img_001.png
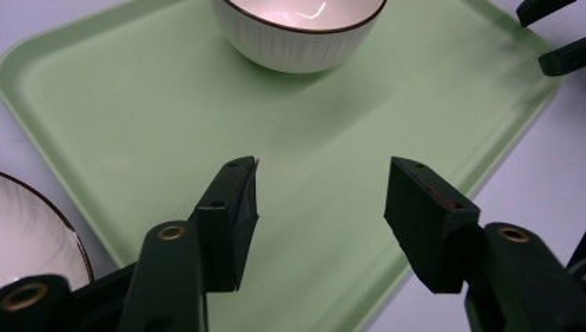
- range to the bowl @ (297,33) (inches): 6.3
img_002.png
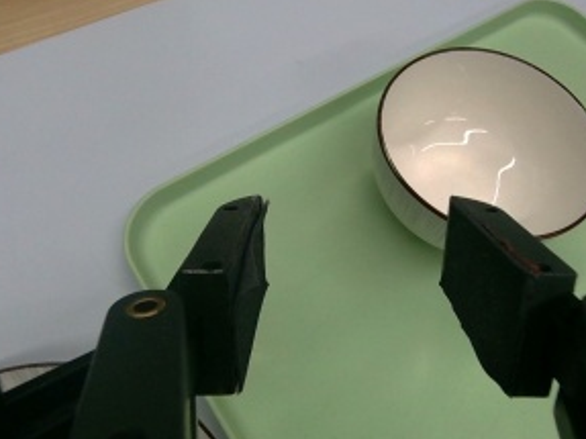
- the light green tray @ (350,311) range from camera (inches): 9.4
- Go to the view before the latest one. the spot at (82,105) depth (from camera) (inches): 7.6
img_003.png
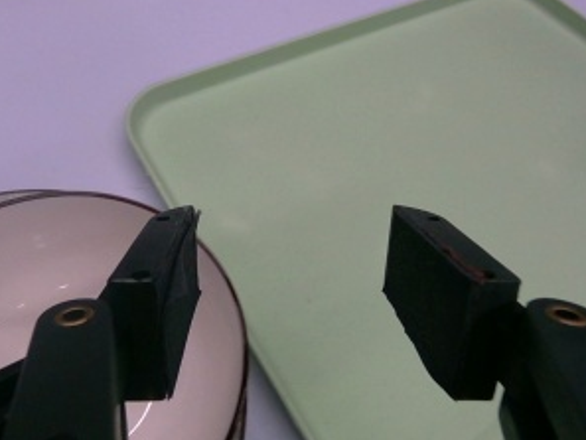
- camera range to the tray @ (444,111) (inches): 12.1
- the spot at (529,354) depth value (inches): 2.7
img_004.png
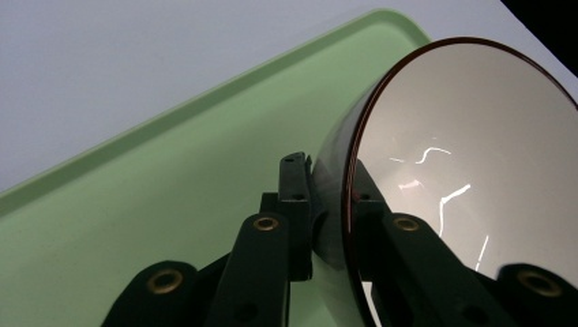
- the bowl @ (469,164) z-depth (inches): 6.3
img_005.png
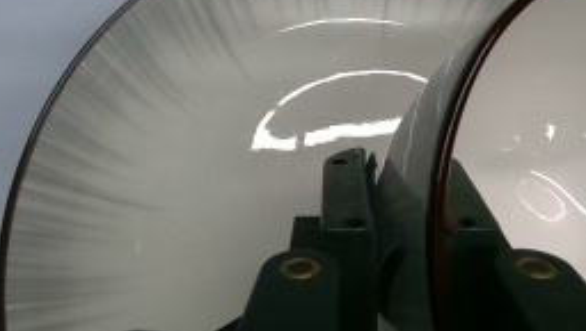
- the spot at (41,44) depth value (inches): 5.9
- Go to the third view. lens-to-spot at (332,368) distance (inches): 8.0
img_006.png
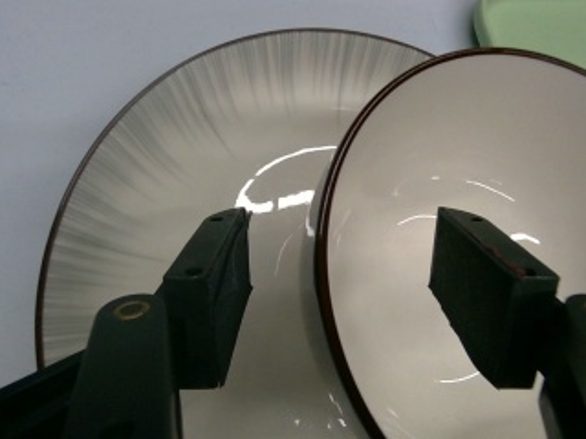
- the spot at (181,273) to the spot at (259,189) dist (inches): 3.2
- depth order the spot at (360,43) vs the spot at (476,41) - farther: spot at (476,41)
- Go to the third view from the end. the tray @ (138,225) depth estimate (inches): 6.8
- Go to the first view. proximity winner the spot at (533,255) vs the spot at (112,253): spot at (533,255)
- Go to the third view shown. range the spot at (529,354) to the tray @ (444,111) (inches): 10.4
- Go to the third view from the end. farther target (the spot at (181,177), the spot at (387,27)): spot at (387,27)
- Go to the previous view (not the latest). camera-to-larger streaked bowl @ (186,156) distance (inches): 5.5
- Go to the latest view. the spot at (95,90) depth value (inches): 6.0
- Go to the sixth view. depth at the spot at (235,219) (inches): 3.7
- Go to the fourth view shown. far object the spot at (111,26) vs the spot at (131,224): spot at (111,26)
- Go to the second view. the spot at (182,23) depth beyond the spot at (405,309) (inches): 3.1
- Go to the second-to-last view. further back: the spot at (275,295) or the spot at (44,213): spot at (44,213)
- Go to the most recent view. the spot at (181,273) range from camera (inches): 2.8
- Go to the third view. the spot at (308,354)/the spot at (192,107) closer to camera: spot at (308,354)
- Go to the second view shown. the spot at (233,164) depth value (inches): 10.6
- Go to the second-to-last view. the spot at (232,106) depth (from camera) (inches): 5.7
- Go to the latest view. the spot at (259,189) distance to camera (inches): 5.9
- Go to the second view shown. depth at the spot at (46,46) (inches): 11.8
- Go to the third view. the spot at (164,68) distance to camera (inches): 11.1
